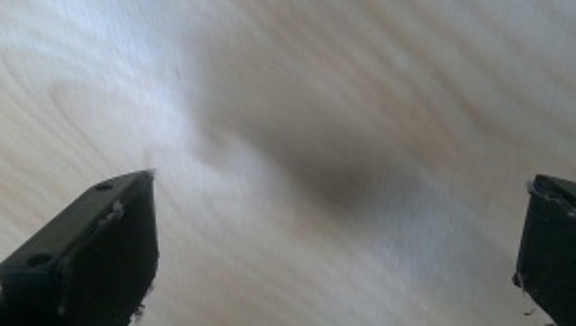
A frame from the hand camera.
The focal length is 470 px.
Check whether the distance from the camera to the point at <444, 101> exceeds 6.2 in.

No

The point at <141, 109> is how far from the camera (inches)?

4.9

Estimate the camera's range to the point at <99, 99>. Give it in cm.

12.5

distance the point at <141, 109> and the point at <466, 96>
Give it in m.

0.085

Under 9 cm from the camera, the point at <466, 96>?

No

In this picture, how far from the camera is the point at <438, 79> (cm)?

11.9

